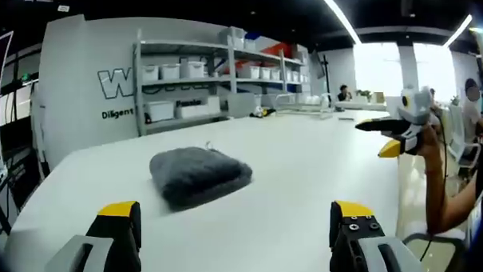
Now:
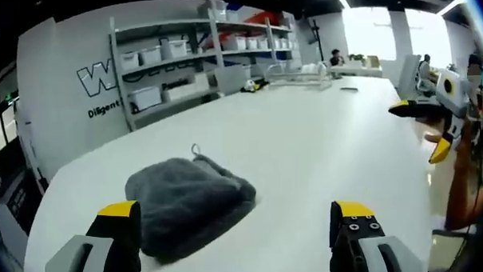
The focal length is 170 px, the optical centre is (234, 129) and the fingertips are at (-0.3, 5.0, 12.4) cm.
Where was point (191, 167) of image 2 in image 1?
[205, 152]
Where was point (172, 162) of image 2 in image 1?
[191, 148]
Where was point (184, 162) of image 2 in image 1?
[201, 149]
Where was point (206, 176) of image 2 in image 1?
[217, 156]
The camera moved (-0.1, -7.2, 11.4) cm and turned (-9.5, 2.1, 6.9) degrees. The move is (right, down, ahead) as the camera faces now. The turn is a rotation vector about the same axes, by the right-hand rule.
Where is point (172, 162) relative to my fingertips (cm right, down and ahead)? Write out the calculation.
Match in image 1: (191, 148)
Lens distortion: small
Corrected for the turn = (191, 148) rotated by (9.5, -2.1, -6.9) degrees = (186, 125)
Disparity in y = 125 - 162 = -37 px
Pixels from centre = 125 - 129 = -4 px
Depth = (focal length * move down - pixels from centre * move ahead) / disparity = (170 * (-7.2) - (-4) * 11.4) / (-37) = (-1224 - (-45.6)) / (-37) = -1178.4 / (-37) = 31.8 cm
Right of the camera ≈ -12.3 cm
Down from the camera ≈ 6.3 cm
From the fingertips = (right, down, depth) - fingertips = (-12.3, 6.3, 31.8) - (-0.3, 5.0, 12.4) = (-12.0, 1.3, 19.4) cm
Between the fingers? no
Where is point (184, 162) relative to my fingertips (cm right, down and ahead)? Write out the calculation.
Match in image 1: (201, 149)
Lens distortion: small
Corrected for the turn = (201, 149) rotated by (9.5, -2.1, -6.9) degrees = (196, 125)
Disparity in y = 125 - 162 = -37 px
Pixels from centre = 125 - 129 = -4 px
Depth = (focal length * move down - pixels from centre * move ahead) / disparity = (170 * (-7.2) - (-4) * 11.4) / (-37) = (-1224 - (-45.6)) / (-37) = -1178.4 / (-37) = 31.8 cm
Right of the camera ≈ -9.7 cm
Down from the camera ≈ 6.2 cm
From the fingertips = (right, down, depth) - fingertips = (-9.7, 6.2, 31.8) - (-0.3, 5.0, 12.4) = (-9.4, 1.2, 19.4) cm
Between the fingers? no
